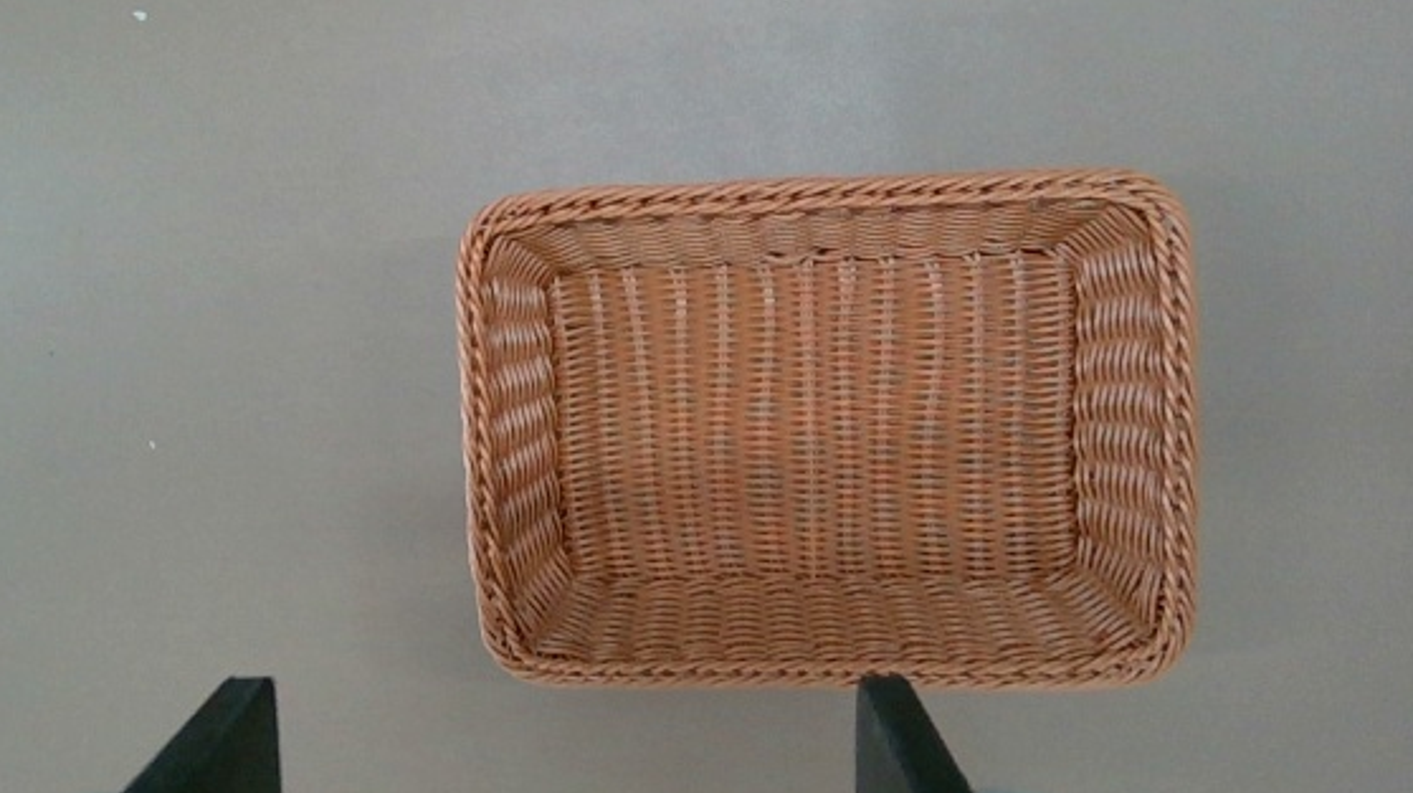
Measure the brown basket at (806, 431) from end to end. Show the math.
Real span ≈ 33.8 cm
Edge pixels: (467, 429), (1193, 429)
Apparent span = 1193 - 467 = 726 px
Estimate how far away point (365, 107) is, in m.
0.536
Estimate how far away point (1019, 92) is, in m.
0.500
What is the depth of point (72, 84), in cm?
55.3
